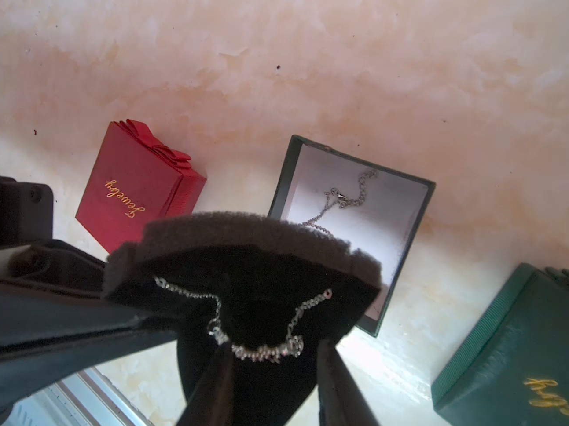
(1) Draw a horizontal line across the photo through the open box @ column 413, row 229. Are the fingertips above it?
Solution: No.
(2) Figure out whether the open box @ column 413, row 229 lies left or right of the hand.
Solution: Right, as far as I can tell.
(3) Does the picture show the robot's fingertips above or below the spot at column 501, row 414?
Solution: In the picture, the robot's fingertips are above the spot at column 501, row 414.
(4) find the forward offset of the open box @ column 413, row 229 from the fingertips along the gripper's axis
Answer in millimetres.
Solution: 85 mm from the fingertips.
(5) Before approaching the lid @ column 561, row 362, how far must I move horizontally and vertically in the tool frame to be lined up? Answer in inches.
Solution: Move the gripper 5.1 in to the right and 1.4 in down.
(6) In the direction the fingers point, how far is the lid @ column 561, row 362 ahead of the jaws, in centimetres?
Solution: Close to 2.5 cm.
